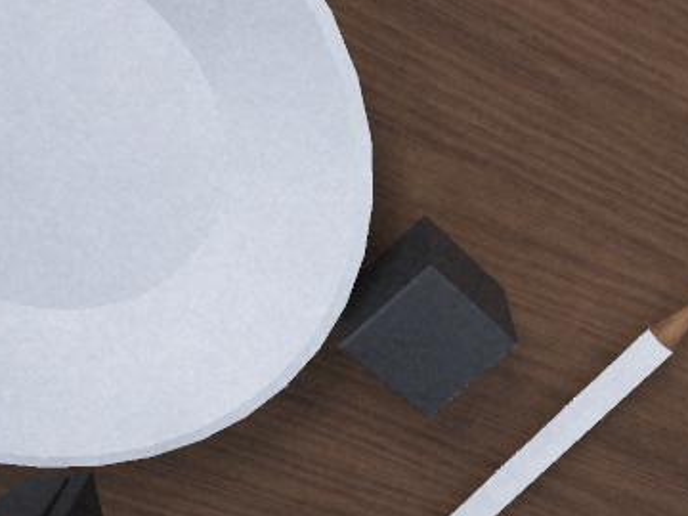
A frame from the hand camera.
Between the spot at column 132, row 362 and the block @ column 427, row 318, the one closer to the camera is the block @ column 427, row 318.
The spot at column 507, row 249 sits 20.2 cm from the camera.
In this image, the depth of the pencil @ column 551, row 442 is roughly 21.6 cm.
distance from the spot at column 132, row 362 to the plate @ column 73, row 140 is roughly 5.3 cm
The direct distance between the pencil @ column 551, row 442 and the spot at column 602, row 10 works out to 10.8 cm.
